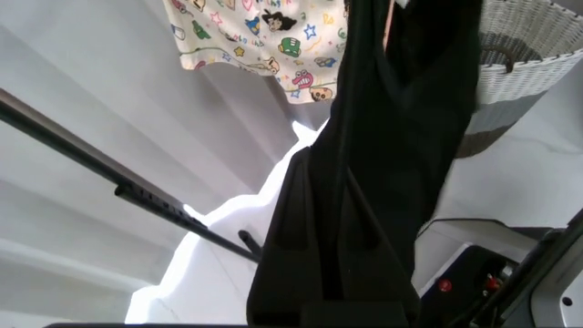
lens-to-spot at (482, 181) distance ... 106.7 centimetres
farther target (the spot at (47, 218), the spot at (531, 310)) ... the spot at (47, 218)
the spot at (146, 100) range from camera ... 80.2 centimetres
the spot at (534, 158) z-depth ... 105.9 centimetres
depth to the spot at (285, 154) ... 134.6 centimetres
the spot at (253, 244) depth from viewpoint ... 123.0 centimetres
